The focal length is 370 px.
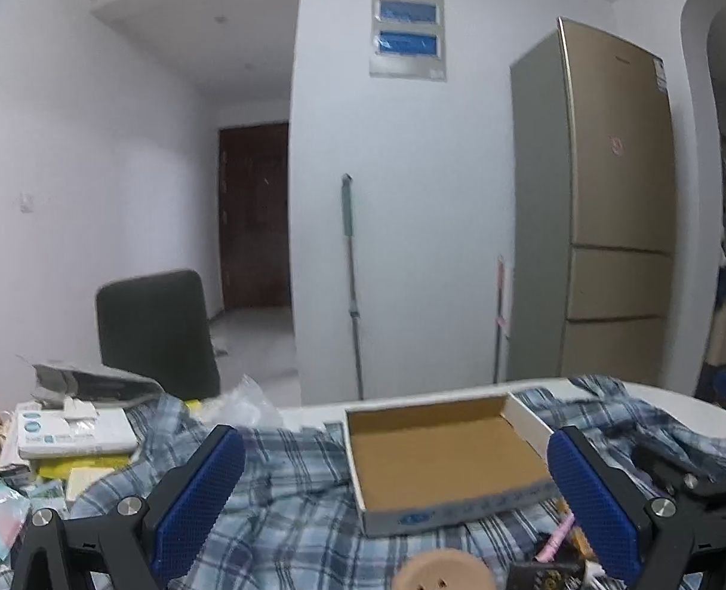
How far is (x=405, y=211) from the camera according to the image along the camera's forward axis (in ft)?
4.811

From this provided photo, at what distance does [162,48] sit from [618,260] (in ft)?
10.260

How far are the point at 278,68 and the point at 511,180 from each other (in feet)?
8.509

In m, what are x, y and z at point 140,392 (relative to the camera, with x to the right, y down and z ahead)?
(-0.348, 0.141, 0.479)

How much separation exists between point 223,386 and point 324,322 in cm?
122.9

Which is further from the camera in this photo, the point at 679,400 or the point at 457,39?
the point at 457,39

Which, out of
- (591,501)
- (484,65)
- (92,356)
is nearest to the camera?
(591,501)

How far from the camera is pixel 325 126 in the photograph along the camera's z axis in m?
1.387

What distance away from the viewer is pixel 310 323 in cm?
153.6

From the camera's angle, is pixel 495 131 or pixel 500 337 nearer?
pixel 500 337

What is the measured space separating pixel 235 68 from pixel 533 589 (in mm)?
3635

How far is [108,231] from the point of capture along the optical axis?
6.077 feet

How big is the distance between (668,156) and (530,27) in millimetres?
913

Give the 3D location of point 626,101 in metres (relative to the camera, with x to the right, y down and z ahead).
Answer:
(0.894, -0.708, 0.906)

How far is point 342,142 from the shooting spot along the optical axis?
1.404m

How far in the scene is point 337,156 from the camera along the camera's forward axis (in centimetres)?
141.4

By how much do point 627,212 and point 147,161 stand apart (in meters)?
2.907

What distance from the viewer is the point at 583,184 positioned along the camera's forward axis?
0.978 metres

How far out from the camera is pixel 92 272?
5.569ft

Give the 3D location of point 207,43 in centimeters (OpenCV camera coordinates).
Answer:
(-122.2, -191.7, 212.6)

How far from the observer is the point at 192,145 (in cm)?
309.9

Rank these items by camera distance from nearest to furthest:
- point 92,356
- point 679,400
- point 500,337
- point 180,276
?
point 679,400 → point 180,276 → point 500,337 → point 92,356

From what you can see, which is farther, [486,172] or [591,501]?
[486,172]
